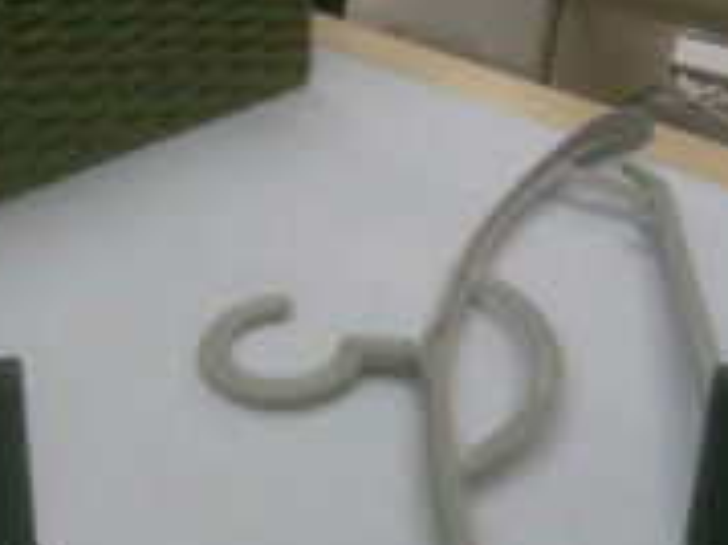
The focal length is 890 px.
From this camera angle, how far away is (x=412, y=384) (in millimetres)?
327

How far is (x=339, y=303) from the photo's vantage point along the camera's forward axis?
367 millimetres

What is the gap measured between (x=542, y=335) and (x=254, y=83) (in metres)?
0.259

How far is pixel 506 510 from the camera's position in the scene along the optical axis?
0.916ft

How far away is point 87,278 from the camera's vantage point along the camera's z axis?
1.222 feet

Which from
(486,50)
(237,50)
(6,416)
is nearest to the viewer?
(6,416)

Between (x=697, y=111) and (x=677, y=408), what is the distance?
202.6cm

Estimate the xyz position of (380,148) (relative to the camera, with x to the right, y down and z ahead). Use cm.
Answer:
(0.7, -6.6, 48.8)

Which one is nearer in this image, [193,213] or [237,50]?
[193,213]

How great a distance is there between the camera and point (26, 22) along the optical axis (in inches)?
15.62

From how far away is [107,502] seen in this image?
271 mm

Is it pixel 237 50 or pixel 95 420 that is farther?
pixel 237 50

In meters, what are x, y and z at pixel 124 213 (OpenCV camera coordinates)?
(-0.116, -0.028, 0.419)

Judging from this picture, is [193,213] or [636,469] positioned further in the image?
[193,213]

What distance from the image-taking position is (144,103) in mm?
466

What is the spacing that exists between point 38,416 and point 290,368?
9.4 centimetres

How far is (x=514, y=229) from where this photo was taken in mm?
423

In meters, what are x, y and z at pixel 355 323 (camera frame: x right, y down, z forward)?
(-0.004, 0.021, 0.357)

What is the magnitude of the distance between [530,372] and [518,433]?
0.135ft

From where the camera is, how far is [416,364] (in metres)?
0.328

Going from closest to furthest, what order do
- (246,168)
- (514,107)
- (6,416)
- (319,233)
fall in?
(6,416)
(319,233)
(246,168)
(514,107)

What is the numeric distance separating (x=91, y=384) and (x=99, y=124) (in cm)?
18.0

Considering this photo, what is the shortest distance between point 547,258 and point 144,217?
18.7 centimetres
